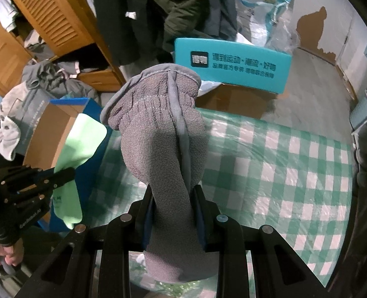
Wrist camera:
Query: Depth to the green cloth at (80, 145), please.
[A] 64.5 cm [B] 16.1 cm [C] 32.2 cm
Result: [B] 16.1 cm
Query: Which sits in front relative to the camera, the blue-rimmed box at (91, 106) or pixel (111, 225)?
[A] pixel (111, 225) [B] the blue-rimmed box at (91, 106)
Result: [A] pixel (111, 225)
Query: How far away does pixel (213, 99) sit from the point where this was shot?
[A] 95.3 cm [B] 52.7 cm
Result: [B] 52.7 cm
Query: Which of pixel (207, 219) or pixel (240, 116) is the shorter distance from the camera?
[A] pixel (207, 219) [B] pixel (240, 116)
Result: [A] pixel (207, 219)
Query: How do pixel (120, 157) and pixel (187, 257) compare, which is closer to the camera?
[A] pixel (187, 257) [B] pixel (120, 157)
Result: [A] pixel (187, 257)
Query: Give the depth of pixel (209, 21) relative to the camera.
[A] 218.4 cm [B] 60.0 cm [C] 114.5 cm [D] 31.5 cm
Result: [D] 31.5 cm
